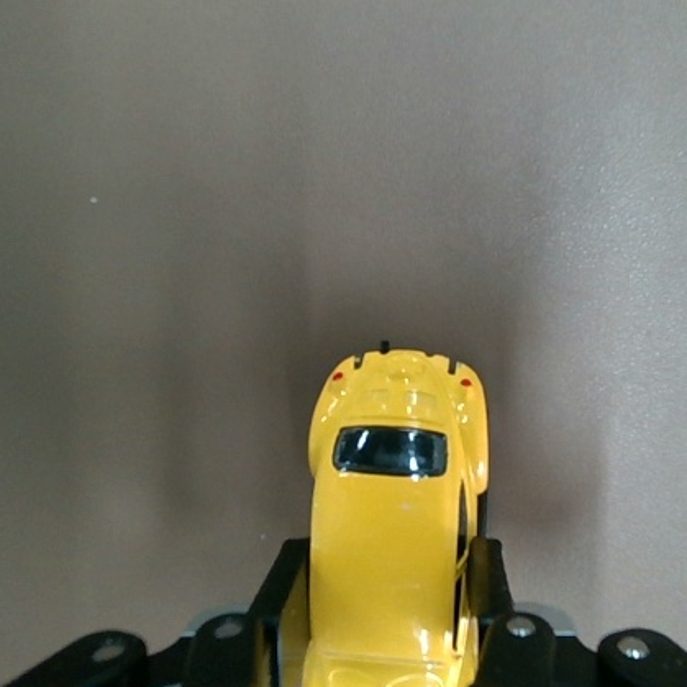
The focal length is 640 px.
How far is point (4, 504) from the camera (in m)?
0.186
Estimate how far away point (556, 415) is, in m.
0.171
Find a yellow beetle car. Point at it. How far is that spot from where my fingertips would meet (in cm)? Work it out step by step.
Where the fingertips would meet: at (389, 573), depth ≈ 16.4 cm
Yellow beetle car: at (397, 440), depth ≈ 14.6 cm
Forward = object depth - fingertip depth = 14.6 - 16.4 = -1.8 cm
Right of the fingertips ≈ 0.3 cm
Down from the fingertips ≈ -3.8 cm
Total distance = sqrt(forward^2 + right^2 + down^2) = sqrt((-1.8)^2 + 0.3^2 + (-3.8)^2) = 4.2 cm
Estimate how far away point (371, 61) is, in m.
0.167
